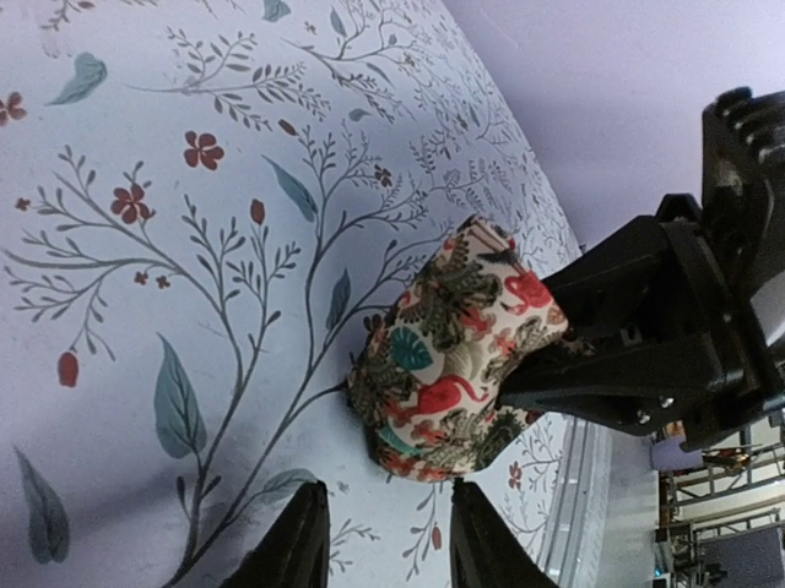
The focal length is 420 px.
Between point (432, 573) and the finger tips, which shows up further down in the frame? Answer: point (432, 573)
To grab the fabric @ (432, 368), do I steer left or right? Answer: right
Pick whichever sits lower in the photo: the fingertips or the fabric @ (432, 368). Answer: the fingertips
